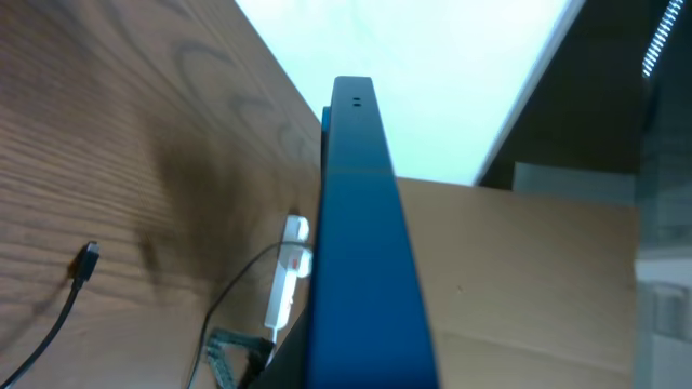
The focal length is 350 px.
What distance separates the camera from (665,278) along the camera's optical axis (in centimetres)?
243.8

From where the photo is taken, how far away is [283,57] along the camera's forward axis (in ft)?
1.766

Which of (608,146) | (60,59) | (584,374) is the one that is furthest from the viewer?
(608,146)

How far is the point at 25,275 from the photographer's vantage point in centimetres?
24.1

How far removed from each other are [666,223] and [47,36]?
3683 mm

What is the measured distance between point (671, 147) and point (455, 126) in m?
3.224

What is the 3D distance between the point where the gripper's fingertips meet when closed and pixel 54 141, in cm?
26.6

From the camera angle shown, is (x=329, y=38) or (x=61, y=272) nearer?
(x=61, y=272)

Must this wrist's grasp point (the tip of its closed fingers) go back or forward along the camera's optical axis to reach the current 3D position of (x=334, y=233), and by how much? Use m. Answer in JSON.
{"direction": "back", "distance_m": 0.025}

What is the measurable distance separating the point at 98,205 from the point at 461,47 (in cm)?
43.7

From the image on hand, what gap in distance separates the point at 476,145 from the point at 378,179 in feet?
2.381

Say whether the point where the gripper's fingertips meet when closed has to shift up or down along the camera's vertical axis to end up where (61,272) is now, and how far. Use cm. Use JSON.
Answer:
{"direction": "down", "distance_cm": 2.5}

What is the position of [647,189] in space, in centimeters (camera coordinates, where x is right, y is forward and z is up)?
(246.3, 286.6, 4.6)

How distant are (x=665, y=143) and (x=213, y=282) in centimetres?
369.4

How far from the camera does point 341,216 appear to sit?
0.074m

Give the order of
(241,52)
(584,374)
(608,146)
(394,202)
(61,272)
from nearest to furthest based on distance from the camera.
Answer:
(394,202) < (61,272) < (241,52) < (584,374) < (608,146)

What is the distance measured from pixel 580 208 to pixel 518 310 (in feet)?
1.035

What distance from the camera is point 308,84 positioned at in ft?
2.012

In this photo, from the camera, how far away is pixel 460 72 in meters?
0.510

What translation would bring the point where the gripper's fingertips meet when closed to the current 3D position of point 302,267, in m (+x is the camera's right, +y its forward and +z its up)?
(-0.083, 0.540, -0.097)

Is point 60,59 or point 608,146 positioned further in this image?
point 608,146

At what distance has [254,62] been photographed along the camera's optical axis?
48.0 cm

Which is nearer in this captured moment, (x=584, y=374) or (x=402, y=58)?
(x=402, y=58)

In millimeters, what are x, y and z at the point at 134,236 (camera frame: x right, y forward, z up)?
(-200, 326, -38)

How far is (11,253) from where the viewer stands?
9.08 inches

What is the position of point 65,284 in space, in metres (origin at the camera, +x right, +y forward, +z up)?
(-0.219, 0.268, -0.069)

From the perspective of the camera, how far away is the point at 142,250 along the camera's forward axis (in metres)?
0.337
